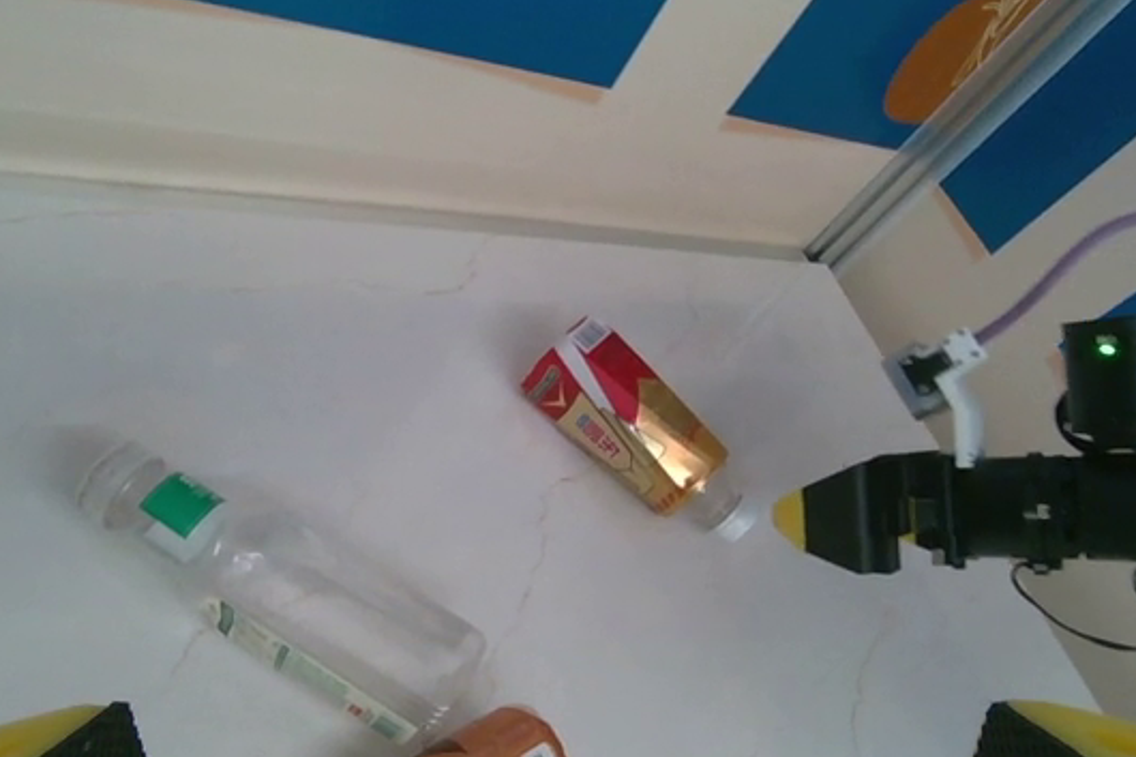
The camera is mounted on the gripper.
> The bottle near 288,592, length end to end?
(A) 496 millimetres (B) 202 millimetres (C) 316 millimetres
B
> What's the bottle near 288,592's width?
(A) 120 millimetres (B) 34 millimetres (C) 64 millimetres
C
